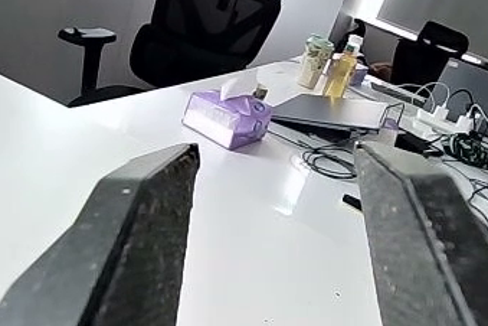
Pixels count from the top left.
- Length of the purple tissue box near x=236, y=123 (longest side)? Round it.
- 0.13 metres
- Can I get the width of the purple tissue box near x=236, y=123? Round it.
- 0.07 metres
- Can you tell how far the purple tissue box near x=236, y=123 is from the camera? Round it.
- 0.65 metres
